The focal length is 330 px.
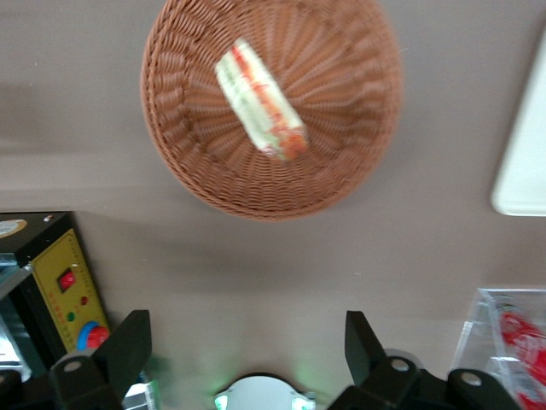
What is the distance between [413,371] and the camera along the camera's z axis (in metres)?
0.100

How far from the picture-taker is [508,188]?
460mm

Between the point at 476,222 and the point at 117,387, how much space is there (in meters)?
0.514

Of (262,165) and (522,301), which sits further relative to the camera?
(522,301)

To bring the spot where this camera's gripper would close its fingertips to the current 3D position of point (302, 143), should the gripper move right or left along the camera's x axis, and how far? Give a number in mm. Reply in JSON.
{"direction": "right", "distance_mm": 39}

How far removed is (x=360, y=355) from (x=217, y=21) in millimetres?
383

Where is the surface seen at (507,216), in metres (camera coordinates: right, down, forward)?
(0.339, 0.010, 0.481)

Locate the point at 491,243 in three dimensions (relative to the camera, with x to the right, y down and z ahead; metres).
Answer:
(0.330, 0.051, 0.501)

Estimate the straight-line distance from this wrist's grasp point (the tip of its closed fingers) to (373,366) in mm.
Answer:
69

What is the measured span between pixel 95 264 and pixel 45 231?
4.65 inches

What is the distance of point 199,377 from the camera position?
2.166 feet

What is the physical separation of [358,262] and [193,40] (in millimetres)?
388

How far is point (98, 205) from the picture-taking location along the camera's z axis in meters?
0.498

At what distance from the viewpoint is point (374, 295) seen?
1.815 ft

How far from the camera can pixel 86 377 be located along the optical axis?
0.325ft

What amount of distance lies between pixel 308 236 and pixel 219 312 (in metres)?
0.218

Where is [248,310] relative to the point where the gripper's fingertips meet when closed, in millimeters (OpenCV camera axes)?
(-35, 124, 415)

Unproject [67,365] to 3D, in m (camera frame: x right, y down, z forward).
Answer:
(-0.065, 0.049, 0.104)

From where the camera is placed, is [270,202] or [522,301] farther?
[522,301]

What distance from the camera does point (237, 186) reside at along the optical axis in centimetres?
45.0

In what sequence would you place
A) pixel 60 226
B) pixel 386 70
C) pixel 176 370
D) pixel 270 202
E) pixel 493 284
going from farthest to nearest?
pixel 176 370 → pixel 493 284 → pixel 60 226 → pixel 270 202 → pixel 386 70

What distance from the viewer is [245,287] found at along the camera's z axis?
556mm

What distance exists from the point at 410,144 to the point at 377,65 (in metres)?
0.124

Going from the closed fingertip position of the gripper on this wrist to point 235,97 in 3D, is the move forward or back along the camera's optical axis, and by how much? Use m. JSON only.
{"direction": "forward", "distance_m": 0.186}

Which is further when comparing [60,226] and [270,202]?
[60,226]

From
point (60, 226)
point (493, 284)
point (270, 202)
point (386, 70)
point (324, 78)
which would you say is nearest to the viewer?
point (386, 70)

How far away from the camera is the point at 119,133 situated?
0.449 metres
